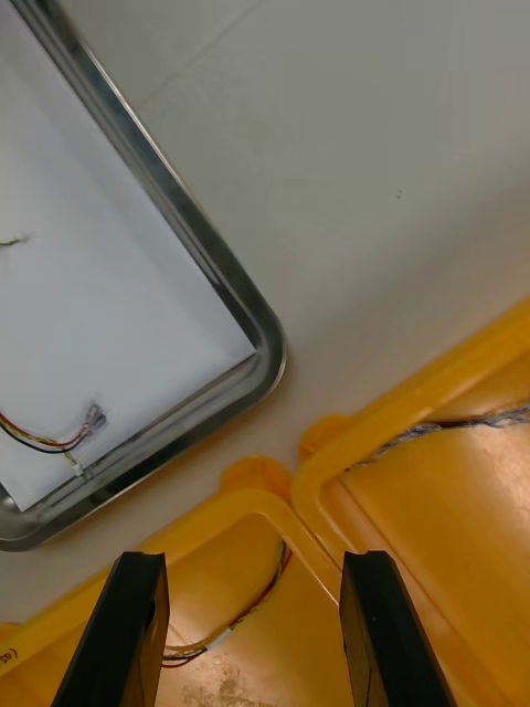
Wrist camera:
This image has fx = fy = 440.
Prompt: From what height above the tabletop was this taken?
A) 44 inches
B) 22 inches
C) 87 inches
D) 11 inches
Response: D

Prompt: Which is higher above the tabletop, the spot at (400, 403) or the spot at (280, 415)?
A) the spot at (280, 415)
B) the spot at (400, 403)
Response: B

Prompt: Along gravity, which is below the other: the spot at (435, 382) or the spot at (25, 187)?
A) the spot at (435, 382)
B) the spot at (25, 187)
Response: B

